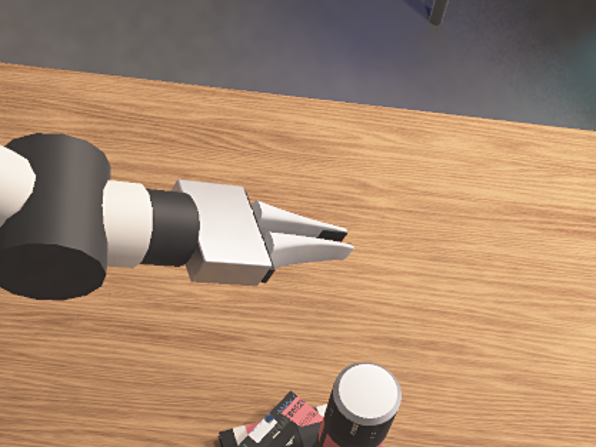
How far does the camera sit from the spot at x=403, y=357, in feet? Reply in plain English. From the lens, the spot at x=403, y=357 is about 4.3 feet away.
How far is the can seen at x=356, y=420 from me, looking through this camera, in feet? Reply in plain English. The can seen at x=356, y=420 has a depth from the camera of 3.1 feet.
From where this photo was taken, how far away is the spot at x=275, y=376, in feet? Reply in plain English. The spot at x=275, y=376 appears at a camera distance of 4.2 feet.
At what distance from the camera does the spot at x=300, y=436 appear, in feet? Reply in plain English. By my estimate, the spot at x=300, y=436 is 3.5 feet from the camera.
